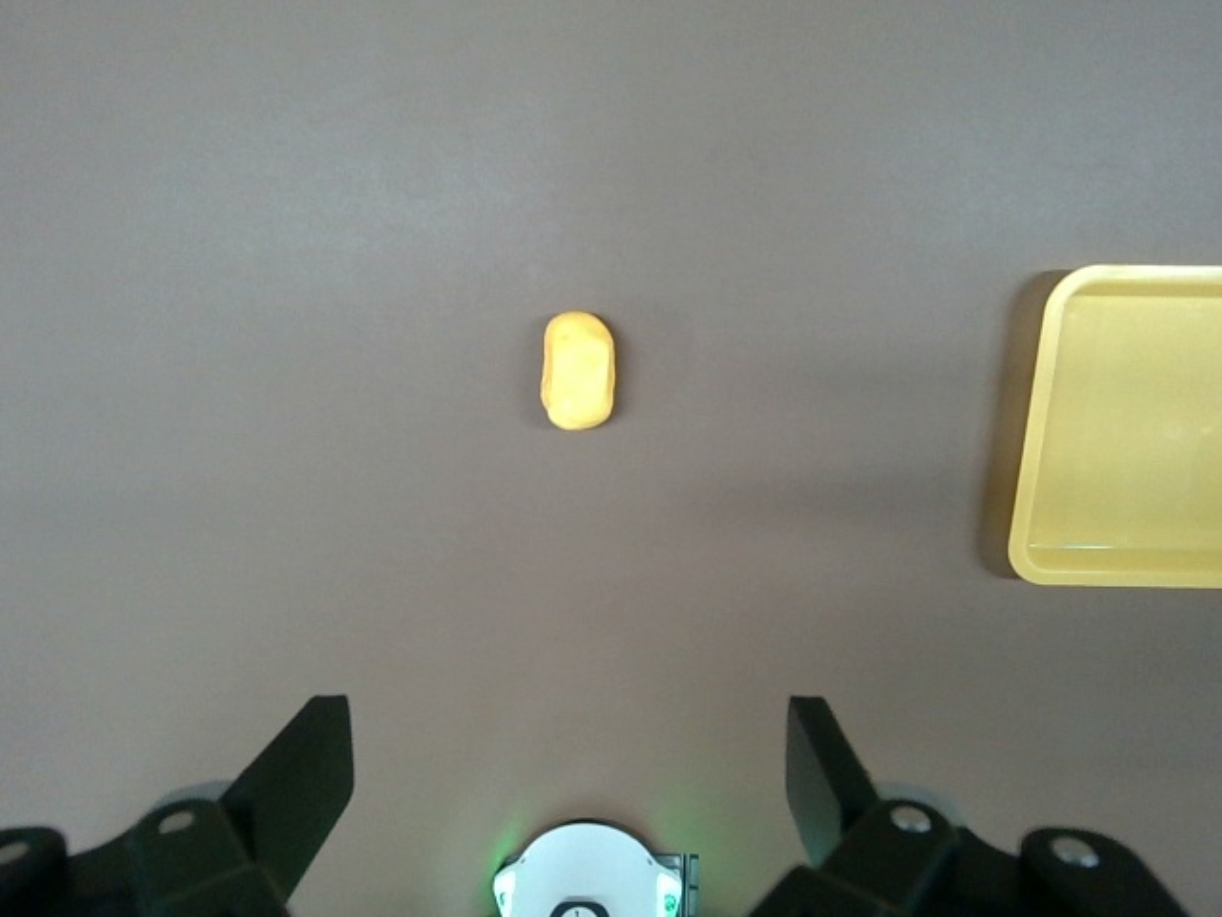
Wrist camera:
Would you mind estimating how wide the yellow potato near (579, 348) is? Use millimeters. Around 53 mm, I'd say.
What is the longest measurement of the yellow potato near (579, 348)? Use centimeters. close to 8.8 cm
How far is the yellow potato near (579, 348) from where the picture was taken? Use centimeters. About 55.1 cm from the camera.
